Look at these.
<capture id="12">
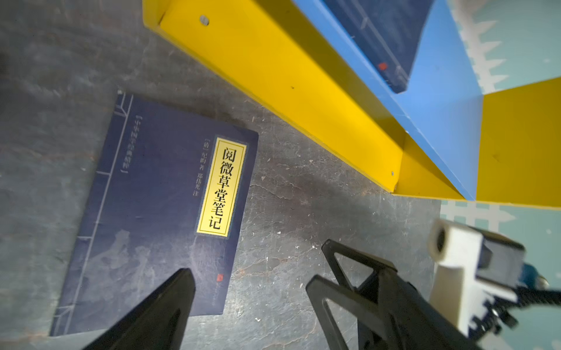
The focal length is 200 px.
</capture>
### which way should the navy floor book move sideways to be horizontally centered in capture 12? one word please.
right

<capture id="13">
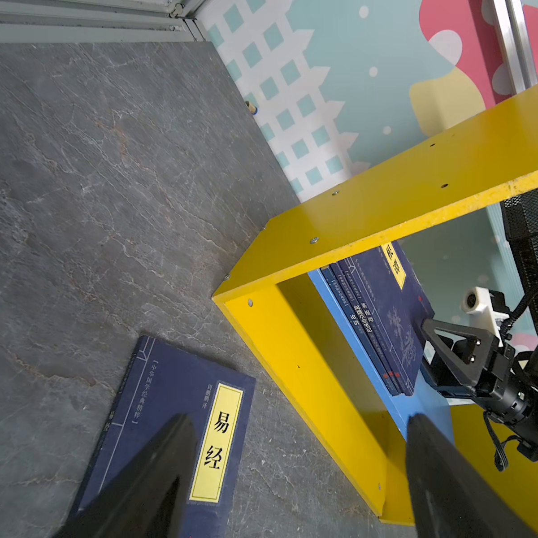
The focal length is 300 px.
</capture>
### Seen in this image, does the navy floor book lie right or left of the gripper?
left

